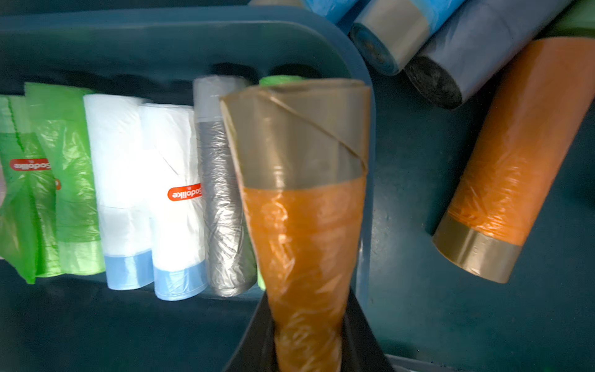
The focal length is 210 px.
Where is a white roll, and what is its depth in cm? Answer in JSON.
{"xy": [114, 128], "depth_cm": 15.7}
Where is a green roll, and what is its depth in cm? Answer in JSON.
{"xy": [56, 106], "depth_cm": 15.9}
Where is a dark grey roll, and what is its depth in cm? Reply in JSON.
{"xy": [230, 253], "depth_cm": 15.9}
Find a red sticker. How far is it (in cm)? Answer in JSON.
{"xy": [184, 192], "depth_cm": 16.2}
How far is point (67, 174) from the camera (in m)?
0.170
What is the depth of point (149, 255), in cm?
17.6
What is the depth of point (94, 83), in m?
0.191
